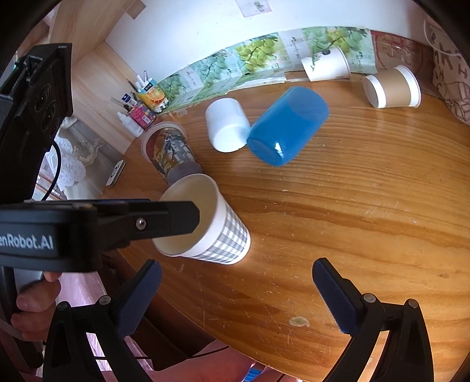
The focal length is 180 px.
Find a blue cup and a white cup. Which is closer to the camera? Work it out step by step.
Blue cup: pixel (288, 125), depth ≈ 17.5 cm
White cup: pixel (221, 239), depth ≈ 13.8 cm
Depths: 13.8 < 17.5
Closer: white cup
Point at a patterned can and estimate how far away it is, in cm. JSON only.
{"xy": [165, 147], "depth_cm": 24.7}
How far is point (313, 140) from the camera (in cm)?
21.4
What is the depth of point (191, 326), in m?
0.929
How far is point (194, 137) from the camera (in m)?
0.351
